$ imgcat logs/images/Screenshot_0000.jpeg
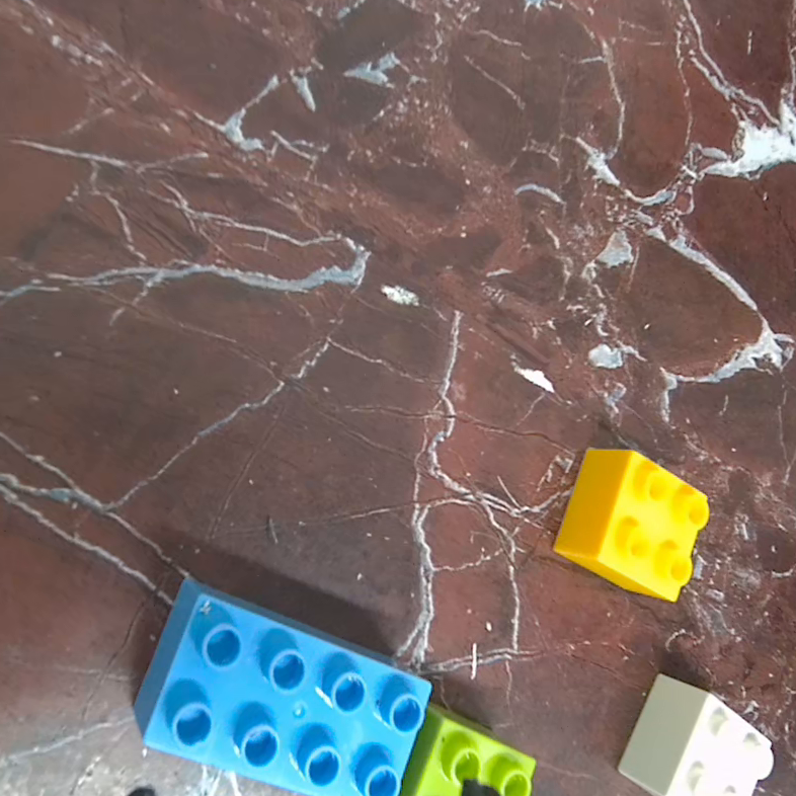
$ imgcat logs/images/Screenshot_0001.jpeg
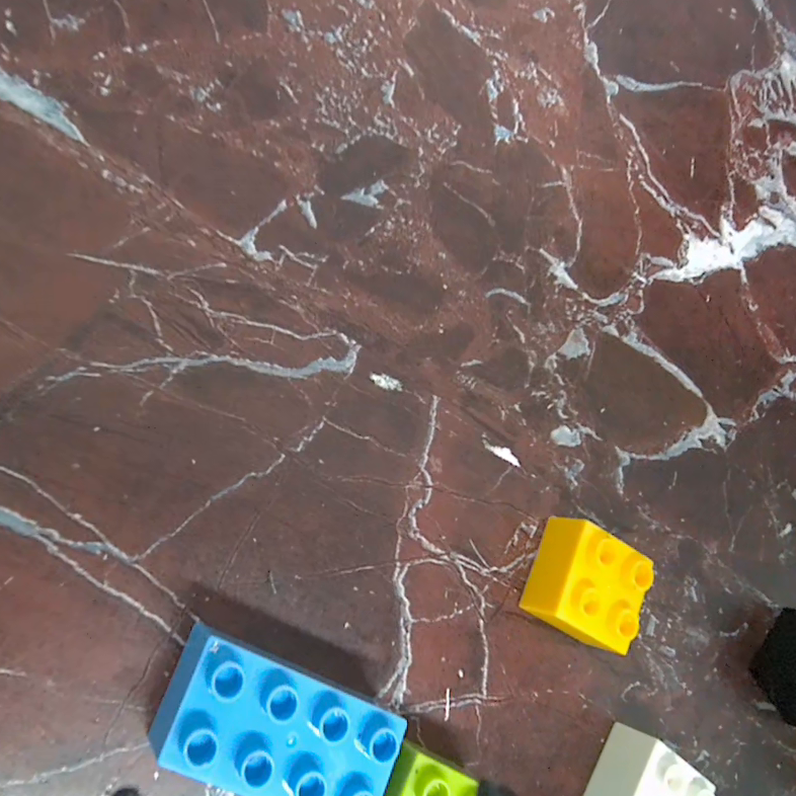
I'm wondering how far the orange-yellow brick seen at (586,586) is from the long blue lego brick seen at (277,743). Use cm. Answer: 10.8 centimetres
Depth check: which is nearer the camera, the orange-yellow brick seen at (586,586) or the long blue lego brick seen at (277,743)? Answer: the long blue lego brick
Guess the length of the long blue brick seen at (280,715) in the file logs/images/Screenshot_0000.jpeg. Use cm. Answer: 6.7 centimetres
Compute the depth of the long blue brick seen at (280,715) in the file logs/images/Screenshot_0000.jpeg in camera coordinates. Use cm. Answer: 15.3 centimetres
